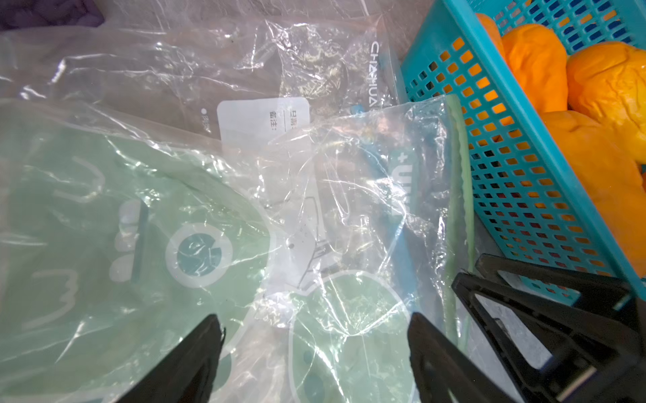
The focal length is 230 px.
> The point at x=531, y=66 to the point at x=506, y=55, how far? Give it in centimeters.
Approx. 2.6 cm
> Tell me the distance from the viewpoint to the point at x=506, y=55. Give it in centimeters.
Approx. 24.0 cm
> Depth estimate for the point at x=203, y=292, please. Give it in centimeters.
Approx. 16.1 cm
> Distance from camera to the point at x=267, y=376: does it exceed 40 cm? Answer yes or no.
No
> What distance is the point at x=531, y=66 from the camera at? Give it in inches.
Approx. 9.0 in
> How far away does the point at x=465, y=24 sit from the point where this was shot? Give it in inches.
Approx. 5.5 in
